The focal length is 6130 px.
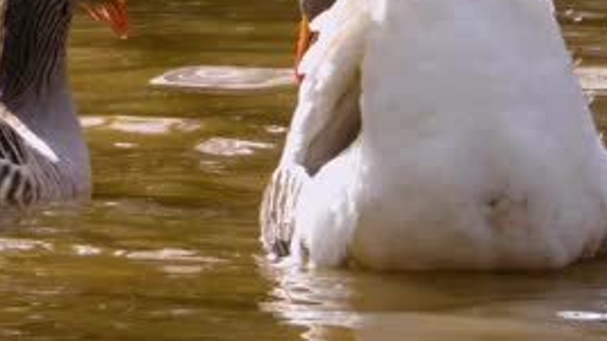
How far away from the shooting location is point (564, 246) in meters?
16.4

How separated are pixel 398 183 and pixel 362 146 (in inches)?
5.2

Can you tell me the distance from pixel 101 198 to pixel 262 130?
1.86 metres

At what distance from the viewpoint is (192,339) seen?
15092 mm

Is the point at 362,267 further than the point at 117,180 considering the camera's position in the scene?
No

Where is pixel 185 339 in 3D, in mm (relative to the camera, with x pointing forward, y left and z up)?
(15084, 291, -417)

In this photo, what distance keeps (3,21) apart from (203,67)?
9.30 feet

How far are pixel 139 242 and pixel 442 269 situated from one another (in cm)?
174

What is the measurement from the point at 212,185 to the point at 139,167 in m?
0.96

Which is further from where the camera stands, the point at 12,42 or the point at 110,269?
the point at 12,42

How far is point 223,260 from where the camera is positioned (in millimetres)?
17442

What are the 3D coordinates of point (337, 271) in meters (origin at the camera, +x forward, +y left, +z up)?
(16.80, -0.09, -0.28)

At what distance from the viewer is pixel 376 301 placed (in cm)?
1609

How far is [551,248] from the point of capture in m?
16.4

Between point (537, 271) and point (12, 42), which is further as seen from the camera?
point (12, 42)

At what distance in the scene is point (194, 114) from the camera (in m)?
22.2

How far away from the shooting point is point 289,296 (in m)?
16.3

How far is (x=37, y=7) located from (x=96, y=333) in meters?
6.01

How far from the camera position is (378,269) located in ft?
54.7

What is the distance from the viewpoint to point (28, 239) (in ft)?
60.2

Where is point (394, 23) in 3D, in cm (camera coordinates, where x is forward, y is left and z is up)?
(1543, -23, 37)
